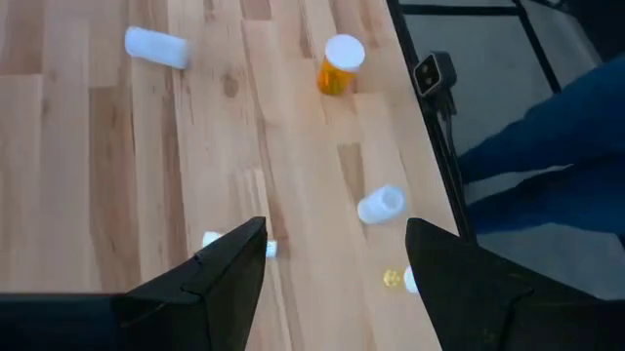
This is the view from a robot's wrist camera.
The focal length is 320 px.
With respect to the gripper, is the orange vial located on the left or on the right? right
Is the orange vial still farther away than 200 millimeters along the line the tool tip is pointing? yes
